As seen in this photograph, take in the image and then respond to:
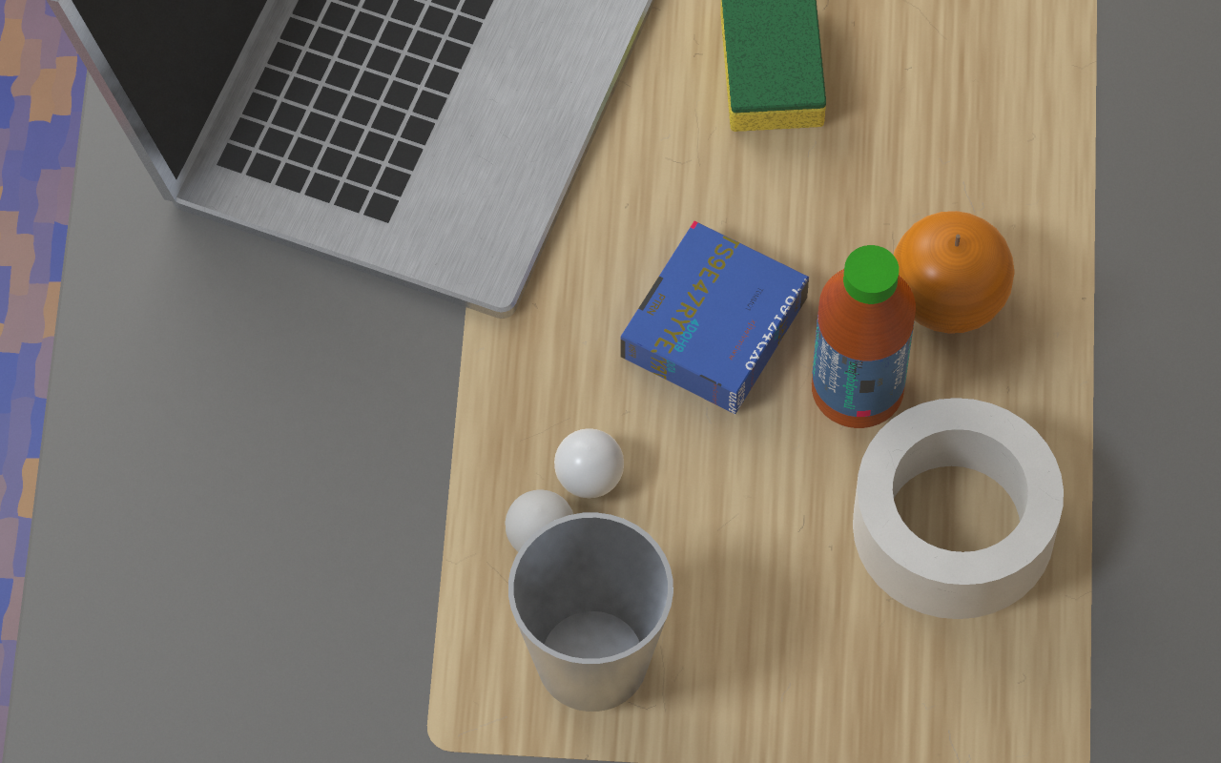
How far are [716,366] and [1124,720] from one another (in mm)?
308

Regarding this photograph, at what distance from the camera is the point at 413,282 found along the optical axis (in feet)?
7.372

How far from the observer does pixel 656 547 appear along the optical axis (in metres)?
2.069

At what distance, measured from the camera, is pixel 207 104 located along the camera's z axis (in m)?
2.283

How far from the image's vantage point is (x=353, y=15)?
2.329 meters

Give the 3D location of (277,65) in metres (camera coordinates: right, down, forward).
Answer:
(-0.202, -0.191, 2.312)

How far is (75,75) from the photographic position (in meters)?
3.156

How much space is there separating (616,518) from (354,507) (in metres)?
0.190

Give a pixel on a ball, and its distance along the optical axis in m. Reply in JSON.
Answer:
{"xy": [589, 463], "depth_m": 2.163}

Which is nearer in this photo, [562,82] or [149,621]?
[149,621]

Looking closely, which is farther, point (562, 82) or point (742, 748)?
point (562, 82)

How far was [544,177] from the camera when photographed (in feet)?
7.469

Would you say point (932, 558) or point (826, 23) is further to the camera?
point (826, 23)

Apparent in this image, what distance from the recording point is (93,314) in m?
2.250

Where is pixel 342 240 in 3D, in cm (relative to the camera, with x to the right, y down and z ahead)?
(-15.8, -8.3, 225.8)

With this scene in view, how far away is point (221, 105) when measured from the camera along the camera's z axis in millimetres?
2300

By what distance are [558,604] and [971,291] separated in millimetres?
299

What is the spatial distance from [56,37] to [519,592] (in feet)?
4.060
